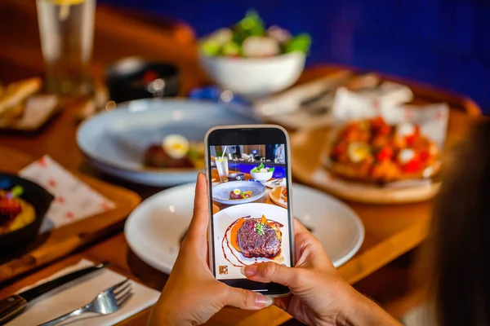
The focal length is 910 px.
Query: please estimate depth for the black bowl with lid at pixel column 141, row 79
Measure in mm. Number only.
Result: 1488
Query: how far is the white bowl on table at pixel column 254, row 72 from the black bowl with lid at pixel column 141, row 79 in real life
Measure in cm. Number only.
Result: 19.3
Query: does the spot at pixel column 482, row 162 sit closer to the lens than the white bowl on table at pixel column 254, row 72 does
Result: yes
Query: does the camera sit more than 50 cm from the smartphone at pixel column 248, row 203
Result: yes
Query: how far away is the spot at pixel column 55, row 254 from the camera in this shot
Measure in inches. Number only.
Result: 40.8
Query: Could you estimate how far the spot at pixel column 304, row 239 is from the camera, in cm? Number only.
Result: 91.8
